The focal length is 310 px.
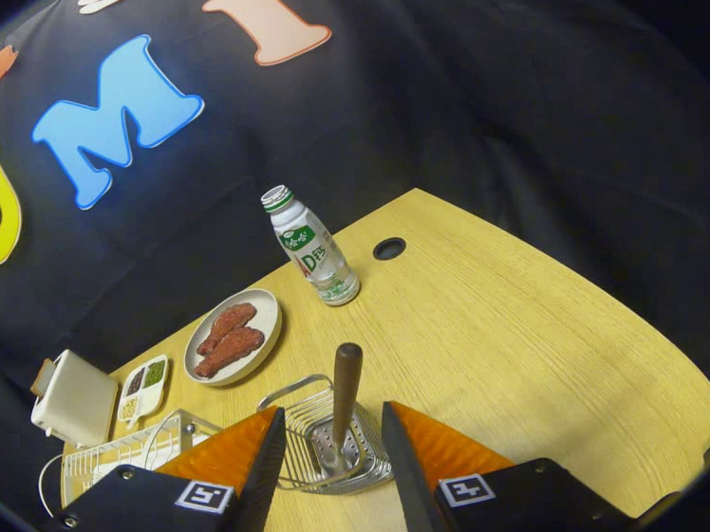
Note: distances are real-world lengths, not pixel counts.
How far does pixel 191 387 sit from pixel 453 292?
43.3 centimetres

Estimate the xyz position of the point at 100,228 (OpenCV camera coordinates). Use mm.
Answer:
(-516, -102, 476)

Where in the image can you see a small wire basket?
(297, 464)

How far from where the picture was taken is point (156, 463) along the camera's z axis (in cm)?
29.4

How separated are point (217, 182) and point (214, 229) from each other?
10.8 centimetres

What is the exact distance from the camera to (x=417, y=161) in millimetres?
626

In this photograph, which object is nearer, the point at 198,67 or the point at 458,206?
the point at 198,67

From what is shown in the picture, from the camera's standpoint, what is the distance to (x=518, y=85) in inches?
17.36

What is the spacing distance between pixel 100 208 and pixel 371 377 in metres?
0.614

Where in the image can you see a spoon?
(345,386)

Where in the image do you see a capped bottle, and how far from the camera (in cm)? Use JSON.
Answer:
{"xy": [314, 247], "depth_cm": 37.1}

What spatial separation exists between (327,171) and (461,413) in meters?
0.523

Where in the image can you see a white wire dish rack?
[120,452]

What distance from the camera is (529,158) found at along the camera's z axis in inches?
20.56

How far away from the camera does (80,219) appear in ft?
1.477

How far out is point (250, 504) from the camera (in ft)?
0.207

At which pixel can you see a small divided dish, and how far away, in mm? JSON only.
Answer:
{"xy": [143, 388], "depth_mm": 454}

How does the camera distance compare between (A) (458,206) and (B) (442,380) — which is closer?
(B) (442,380)

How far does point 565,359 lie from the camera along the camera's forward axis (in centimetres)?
22.7

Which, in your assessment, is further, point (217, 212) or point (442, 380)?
point (217, 212)

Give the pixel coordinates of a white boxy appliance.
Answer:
[75, 398]

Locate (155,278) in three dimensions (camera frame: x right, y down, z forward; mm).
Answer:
(-420, 23, 561)

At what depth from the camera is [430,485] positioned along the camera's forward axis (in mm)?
71
